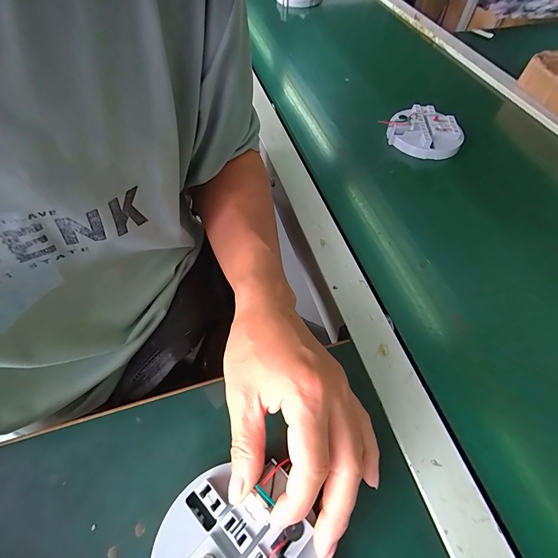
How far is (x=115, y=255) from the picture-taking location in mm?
246

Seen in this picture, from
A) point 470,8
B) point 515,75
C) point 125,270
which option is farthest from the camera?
point 470,8

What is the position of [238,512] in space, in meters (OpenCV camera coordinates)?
(-0.025, 0.145, 0.194)

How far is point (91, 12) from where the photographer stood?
14.2 centimetres

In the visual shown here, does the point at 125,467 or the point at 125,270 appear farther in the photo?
the point at 125,270

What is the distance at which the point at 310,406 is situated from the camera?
181 millimetres

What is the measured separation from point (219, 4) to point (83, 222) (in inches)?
6.11

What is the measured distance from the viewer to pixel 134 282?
0.28m

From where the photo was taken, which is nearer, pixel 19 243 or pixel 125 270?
pixel 19 243

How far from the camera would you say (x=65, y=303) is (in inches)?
9.34

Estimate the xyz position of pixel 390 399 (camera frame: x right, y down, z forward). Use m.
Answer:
(0.090, 0.097, 0.251)

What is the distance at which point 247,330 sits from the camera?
0.737 ft

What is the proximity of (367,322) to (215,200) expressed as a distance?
0.19m

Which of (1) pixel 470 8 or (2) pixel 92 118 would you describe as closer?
(2) pixel 92 118

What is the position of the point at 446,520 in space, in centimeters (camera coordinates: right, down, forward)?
(11.2, 16.2, 21.0)

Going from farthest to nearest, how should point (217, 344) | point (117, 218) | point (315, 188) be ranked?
point (315, 188)
point (217, 344)
point (117, 218)

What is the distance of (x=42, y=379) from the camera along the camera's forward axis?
0.24 meters

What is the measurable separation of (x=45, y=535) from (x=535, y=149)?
76.7 cm

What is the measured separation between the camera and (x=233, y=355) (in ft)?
0.73

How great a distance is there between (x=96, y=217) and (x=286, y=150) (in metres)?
0.30

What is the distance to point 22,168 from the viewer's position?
0.496 feet

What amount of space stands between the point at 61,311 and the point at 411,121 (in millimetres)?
480

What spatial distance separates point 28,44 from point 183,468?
0.841 ft
